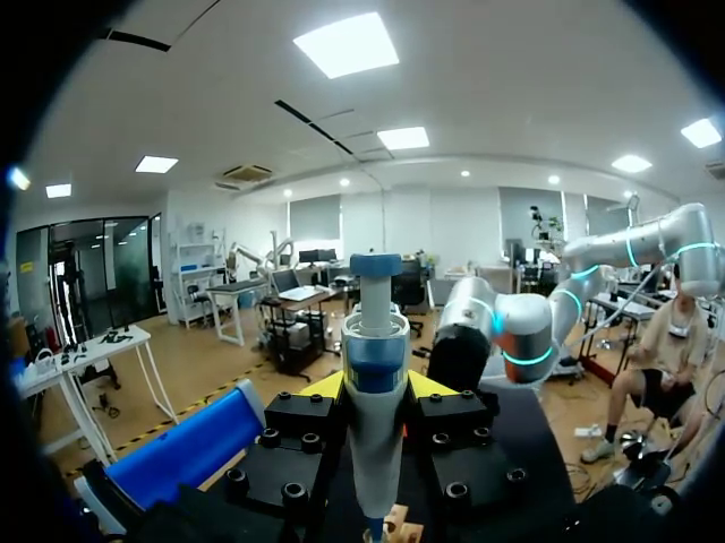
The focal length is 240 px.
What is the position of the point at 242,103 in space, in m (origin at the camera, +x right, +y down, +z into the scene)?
(-1.224, -1.677, 1.528)

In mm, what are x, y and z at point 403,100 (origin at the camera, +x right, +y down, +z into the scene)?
(290, -1769, 1827)

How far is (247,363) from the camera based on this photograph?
2.273 meters

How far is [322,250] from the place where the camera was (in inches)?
228.07

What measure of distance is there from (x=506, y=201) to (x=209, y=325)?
20.992ft

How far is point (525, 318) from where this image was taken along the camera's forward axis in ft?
1.106

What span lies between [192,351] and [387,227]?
177.69 inches

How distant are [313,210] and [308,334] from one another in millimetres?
4044

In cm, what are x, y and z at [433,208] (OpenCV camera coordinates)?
(129.4, -160.7, 496.7)

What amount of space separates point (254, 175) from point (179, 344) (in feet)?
10.050

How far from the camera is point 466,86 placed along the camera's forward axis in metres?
1.473

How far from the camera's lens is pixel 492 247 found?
4.748 metres

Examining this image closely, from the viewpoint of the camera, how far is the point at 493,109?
69.43 inches

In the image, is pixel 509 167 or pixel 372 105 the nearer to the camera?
pixel 372 105

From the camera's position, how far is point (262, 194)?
185.02 inches

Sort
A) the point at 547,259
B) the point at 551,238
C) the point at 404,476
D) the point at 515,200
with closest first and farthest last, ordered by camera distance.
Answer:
1. the point at 404,476
2. the point at 551,238
3. the point at 547,259
4. the point at 515,200

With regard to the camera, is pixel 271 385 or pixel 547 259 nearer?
pixel 271 385

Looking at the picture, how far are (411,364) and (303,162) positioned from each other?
3.394 metres

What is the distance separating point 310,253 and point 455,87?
500.4 centimetres

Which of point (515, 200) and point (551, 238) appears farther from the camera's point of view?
point (515, 200)

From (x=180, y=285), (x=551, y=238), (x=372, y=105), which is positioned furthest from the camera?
(x=180, y=285)

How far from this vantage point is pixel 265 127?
210.3 centimetres

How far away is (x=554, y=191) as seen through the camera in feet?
13.458
